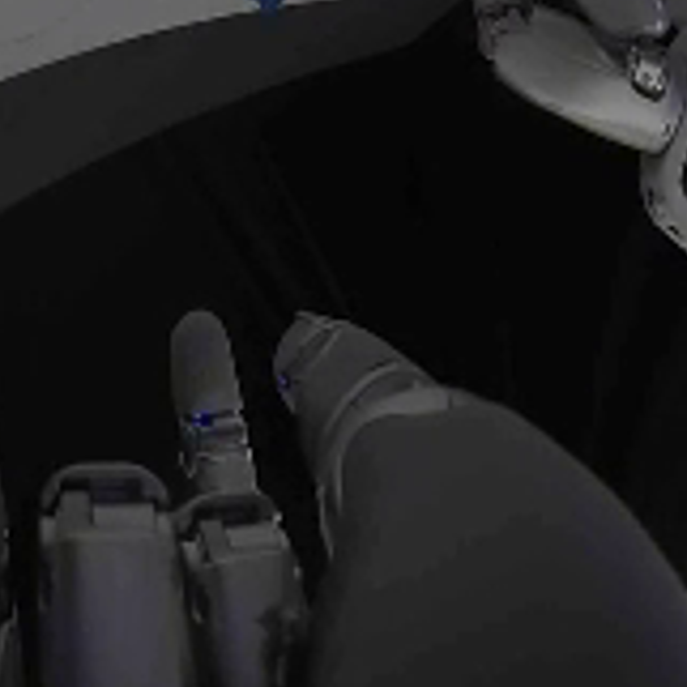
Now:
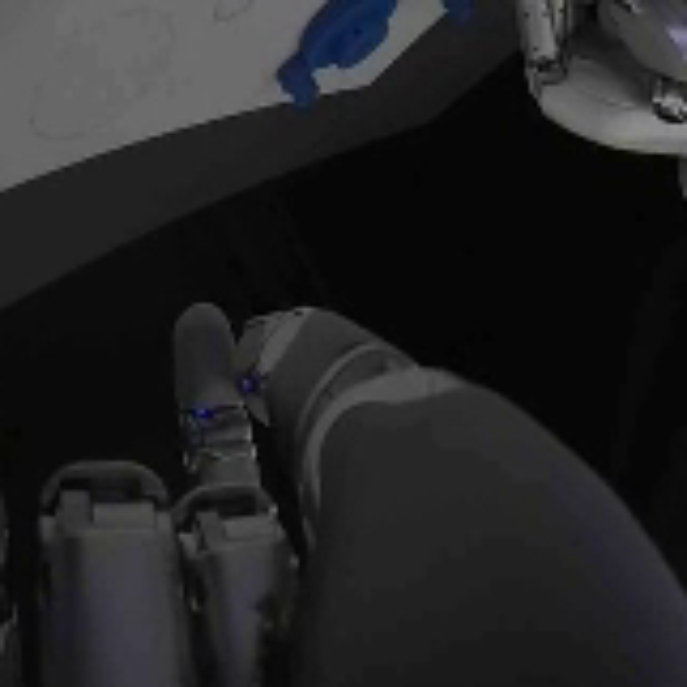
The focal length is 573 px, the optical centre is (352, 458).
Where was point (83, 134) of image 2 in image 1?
[33, 38]
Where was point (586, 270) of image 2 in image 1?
[567, 197]
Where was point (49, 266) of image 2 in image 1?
[6, 186]
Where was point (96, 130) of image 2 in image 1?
[46, 34]
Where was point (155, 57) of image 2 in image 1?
out of view
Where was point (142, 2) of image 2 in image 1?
out of view
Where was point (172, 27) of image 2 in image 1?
out of view
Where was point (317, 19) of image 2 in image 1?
out of view
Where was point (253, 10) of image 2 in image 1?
out of view
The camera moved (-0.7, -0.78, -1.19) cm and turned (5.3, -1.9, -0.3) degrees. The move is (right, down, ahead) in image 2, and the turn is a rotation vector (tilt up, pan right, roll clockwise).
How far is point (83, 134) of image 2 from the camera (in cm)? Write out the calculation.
Match in image 1: (33, 38)
Lens distortion: too large to triangulate
Depth ≈ 21.9 cm
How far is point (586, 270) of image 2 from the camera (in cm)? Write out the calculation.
Match in image 1: (567, 197)
Lens distortion: too large to triangulate
Depth ≈ 86.8 cm
